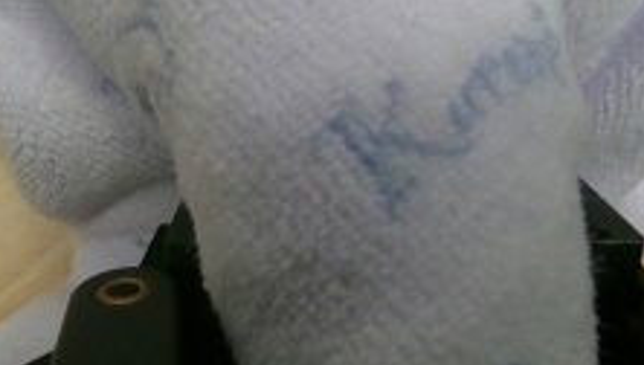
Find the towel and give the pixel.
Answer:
(375, 105)

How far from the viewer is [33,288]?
0.164m

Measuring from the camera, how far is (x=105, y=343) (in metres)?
0.066

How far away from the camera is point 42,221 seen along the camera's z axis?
6.54 inches

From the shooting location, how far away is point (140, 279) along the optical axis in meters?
0.078

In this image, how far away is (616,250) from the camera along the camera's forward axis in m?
0.079

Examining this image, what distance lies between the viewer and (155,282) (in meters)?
0.078

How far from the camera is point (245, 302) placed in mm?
66
